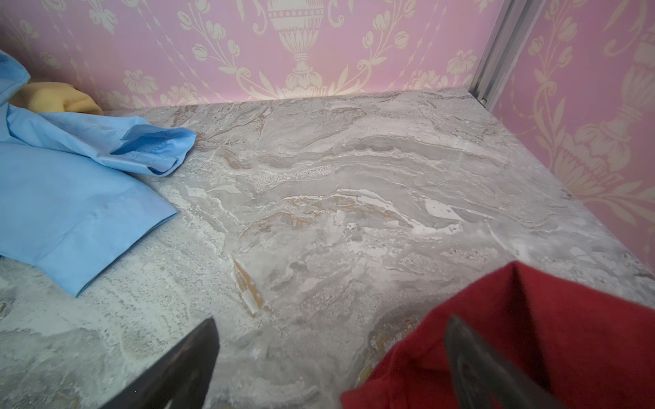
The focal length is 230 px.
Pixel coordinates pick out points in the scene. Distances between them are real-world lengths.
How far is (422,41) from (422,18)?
3.1 centimetres

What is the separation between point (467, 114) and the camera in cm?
33.7

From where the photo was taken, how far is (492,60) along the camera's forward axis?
14.88 inches

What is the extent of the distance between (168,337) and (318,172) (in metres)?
0.19

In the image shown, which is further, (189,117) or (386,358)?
(189,117)

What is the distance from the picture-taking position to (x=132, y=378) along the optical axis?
147mm

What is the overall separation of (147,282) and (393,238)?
21.0cm

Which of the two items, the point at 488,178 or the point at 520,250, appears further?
the point at 488,178

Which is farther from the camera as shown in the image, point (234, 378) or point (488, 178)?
point (488, 178)

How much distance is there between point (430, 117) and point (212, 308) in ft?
1.13

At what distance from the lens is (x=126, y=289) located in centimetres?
18.5

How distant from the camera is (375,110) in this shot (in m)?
0.35

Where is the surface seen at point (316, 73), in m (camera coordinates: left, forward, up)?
(0.021, 0.397, 0.203)

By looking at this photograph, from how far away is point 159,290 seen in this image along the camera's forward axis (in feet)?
0.60

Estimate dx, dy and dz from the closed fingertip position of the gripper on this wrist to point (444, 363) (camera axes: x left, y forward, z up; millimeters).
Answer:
(-57, 16, -24)

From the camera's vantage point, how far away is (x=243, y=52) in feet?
1.21

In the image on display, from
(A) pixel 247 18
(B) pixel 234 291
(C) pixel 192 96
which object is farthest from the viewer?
(C) pixel 192 96

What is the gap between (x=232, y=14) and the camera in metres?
0.33

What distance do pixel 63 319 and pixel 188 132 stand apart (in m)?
0.21

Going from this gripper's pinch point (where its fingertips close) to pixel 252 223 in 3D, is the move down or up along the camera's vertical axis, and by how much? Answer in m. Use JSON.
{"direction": "up", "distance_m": 0.028}

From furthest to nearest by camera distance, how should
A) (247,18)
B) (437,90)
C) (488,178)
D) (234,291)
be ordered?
1. (437,90)
2. (247,18)
3. (488,178)
4. (234,291)

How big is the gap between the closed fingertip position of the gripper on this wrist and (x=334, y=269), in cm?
9.6

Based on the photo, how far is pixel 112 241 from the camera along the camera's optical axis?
20.3cm

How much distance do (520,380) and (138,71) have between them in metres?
0.54

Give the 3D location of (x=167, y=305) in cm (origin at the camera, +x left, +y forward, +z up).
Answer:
(12.4, 17.6, -7.6)

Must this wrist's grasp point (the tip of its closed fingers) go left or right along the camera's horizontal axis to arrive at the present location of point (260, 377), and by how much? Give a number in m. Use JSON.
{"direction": "left", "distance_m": 0.042}

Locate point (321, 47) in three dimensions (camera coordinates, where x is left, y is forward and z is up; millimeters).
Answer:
(12, 370, 228)
